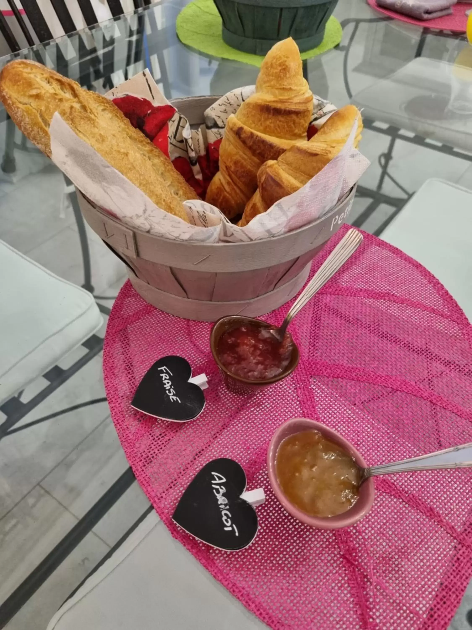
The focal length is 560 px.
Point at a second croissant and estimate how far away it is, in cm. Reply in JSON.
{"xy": [302, 162], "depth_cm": 41.7}
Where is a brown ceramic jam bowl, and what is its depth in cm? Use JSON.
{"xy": [236, 378], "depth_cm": 39.7}
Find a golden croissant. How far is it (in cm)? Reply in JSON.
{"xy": [262, 128], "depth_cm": 47.1}
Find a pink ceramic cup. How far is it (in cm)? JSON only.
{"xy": [342, 443], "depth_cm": 37.3}
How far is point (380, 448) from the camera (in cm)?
40.4
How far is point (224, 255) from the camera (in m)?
0.385
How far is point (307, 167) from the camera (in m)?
0.416
